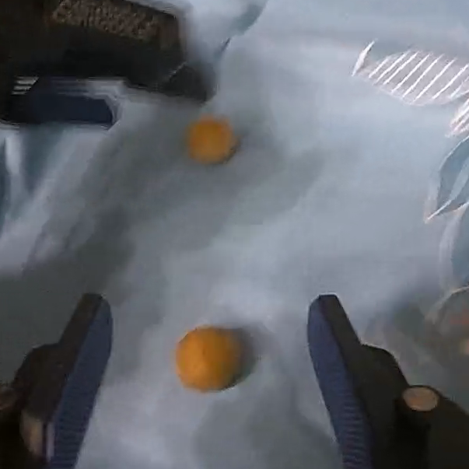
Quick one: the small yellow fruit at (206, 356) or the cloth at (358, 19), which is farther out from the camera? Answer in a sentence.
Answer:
From the camera's viewpoint, the farther of the cloth at (358, 19) and the small yellow fruit at (206, 356) is the cloth.
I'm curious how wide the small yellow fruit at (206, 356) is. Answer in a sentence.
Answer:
Width-wise, the small yellow fruit at (206, 356) comes in at 26 mm.
